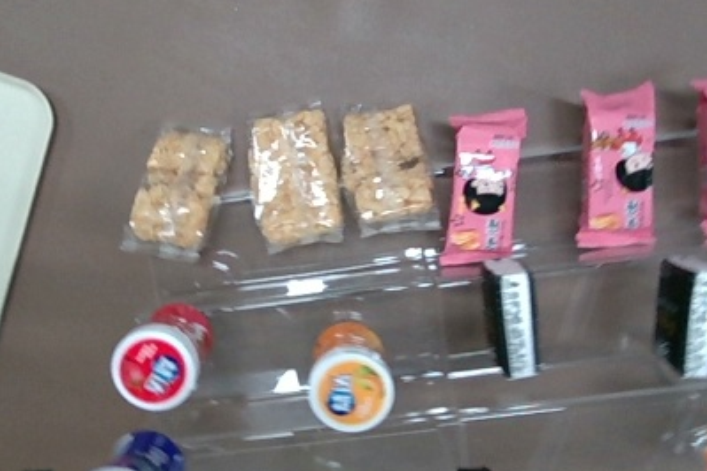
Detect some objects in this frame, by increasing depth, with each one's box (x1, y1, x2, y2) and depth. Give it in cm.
- white bottle red cap: [112, 322, 200, 411]; 44.4 cm
- black small box: [482, 259, 539, 379]; 45.4 cm
- pink snack packet: [576, 81, 656, 248]; 51.1 cm
- pink snack packet: [439, 108, 526, 266]; 52.0 cm
- wrapped grain bar: [342, 104, 439, 236]; 54.4 cm
- wrapped grain bar: [122, 127, 230, 260]; 55.2 cm
- wrapped grain bar: [248, 106, 344, 253]; 55.6 cm

